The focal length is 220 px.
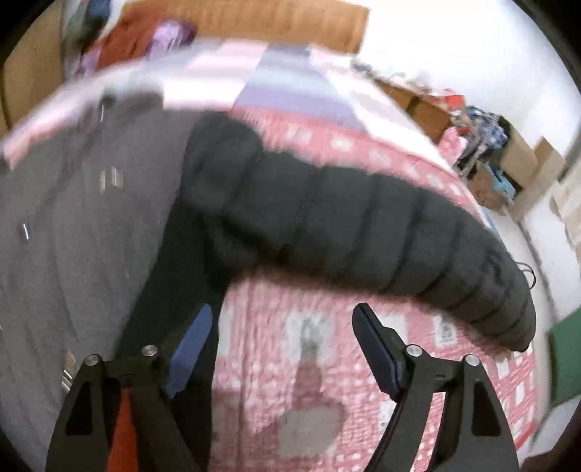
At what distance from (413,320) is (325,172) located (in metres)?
0.141

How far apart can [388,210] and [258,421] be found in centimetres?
16.4

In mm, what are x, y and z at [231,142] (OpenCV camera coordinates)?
(-41, -80, 156)

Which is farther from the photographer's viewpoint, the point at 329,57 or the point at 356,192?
the point at 329,57

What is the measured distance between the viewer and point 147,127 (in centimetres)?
18.9

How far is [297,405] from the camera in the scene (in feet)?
0.369

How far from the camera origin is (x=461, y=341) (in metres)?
0.153

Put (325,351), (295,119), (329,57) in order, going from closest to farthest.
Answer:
1. (325,351)
2. (295,119)
3. (329,57)

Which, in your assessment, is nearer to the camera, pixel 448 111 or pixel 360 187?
pixel 360 187

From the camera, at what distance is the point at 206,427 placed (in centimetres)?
9.2

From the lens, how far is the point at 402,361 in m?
0.065

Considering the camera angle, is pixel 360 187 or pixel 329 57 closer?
pixel 360 187

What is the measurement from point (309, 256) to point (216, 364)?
93 mm

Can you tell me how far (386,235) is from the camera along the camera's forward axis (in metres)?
0.143

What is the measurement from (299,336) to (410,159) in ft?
1.295

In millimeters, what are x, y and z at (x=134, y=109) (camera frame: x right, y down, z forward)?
(-203, -186, 208)

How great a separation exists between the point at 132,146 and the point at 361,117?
466 millimetres

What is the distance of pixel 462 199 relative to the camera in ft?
1.111

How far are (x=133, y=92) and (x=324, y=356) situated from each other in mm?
393

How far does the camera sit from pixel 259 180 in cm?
13.8

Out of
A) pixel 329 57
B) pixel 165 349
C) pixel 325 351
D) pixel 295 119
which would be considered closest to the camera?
pixel 165 349

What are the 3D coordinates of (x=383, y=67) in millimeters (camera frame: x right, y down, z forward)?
(720, -1301, 1110)

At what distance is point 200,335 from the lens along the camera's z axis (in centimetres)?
8.9
